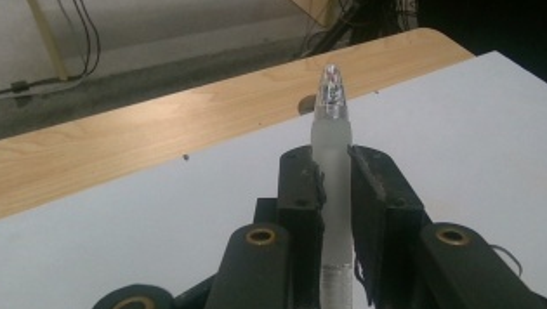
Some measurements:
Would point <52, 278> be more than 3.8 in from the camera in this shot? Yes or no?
yes
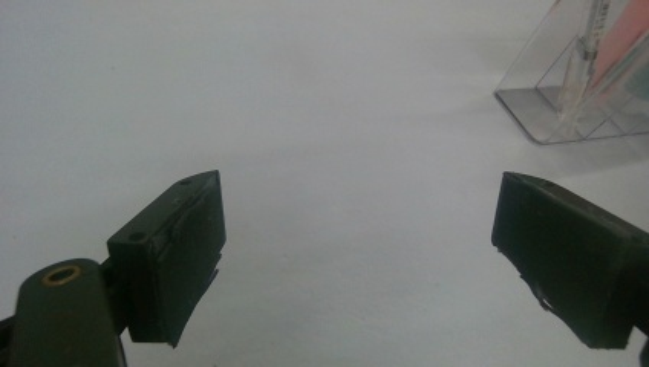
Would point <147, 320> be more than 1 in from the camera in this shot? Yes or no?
yes
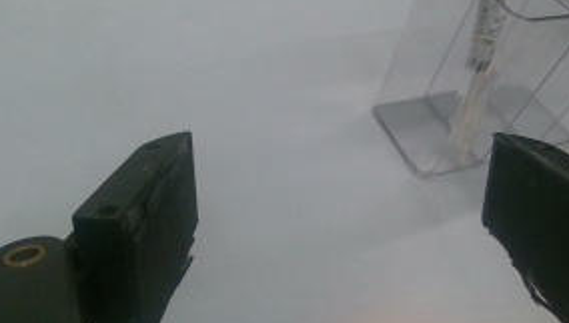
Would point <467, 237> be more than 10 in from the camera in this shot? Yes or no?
no
